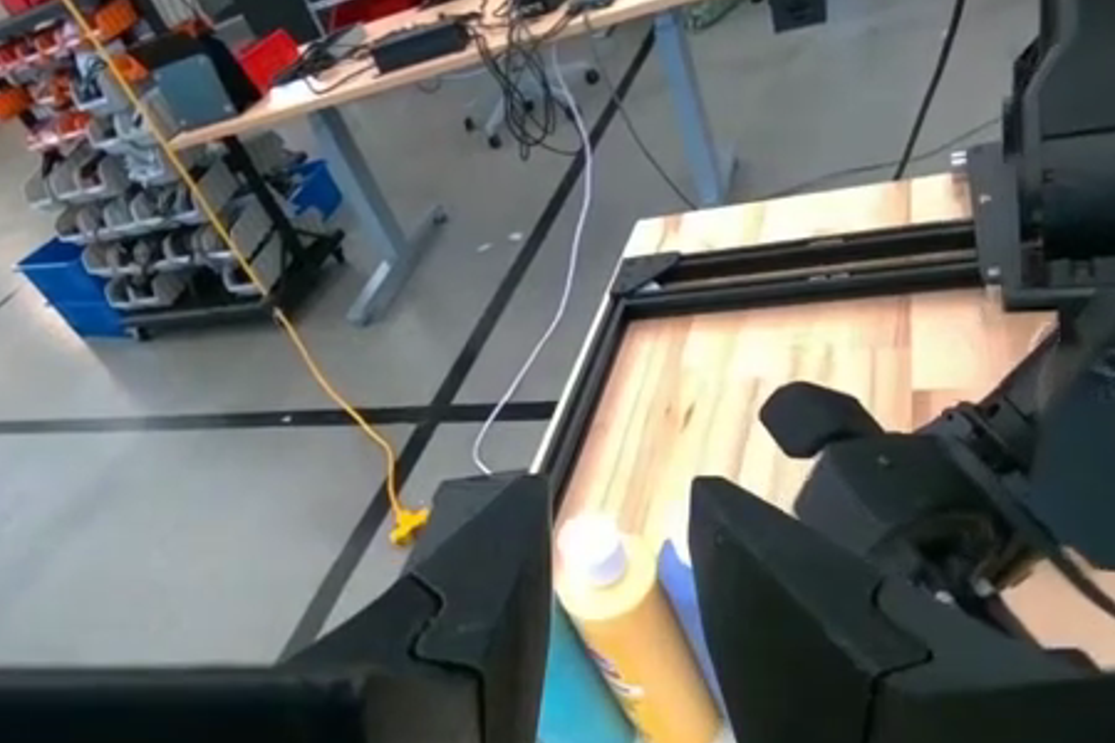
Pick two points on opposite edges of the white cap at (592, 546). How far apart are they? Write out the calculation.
Real size ≈ 2.9 cm
Endpoints: (592, 516), (592, 583)
Apparent size = 583 − 516 = 67 px
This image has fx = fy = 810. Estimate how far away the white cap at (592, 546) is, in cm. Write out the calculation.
Depth = focal length × real size ÷ apparent size = 810 × 2.9 ÷ 67 = 35.1 cm
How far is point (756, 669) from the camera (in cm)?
8.3
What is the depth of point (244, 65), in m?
2.35
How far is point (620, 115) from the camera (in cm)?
338.5
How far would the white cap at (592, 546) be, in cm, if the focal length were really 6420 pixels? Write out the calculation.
Depth = focal length × real size ÷ apparent size = 6420 × 2.9 ÷ 67 = 277.9 cm
